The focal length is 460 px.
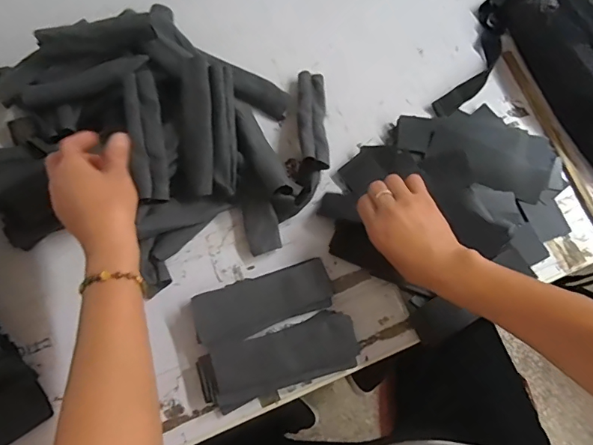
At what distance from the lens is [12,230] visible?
20.68 inches

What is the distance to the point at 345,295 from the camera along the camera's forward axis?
530 millimetres

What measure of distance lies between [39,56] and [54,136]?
4.53 inches

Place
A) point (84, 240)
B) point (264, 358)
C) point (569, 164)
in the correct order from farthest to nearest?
point (569, 164) → point (264, 358) → point (84, 240)

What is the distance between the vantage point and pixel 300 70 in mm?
629

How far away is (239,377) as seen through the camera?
1.559 feet

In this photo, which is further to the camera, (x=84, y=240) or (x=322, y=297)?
(x=322, y=297)

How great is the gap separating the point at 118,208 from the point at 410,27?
1.591 ft

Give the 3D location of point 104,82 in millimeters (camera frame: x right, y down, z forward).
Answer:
(-220, -161, 544)

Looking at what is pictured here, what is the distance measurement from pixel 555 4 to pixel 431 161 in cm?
26.3

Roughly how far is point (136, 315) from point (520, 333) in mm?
336

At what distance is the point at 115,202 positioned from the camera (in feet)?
1.387

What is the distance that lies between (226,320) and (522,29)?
1.808 feet

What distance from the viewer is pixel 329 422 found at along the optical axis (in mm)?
1185

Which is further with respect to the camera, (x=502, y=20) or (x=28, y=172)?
(x=502, y=20)

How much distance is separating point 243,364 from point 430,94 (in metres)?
0.421

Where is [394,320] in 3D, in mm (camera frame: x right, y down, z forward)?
(113, 112, 521)

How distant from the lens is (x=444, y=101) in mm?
616

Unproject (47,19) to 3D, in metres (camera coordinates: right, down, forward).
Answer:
(-0.333, -0.271, 0.639)

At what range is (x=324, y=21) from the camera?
664 millimetres

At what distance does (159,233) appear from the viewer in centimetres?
52.6

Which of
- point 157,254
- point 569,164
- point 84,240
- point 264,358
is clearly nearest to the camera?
point 84,240

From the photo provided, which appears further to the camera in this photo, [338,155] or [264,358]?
[338,155]
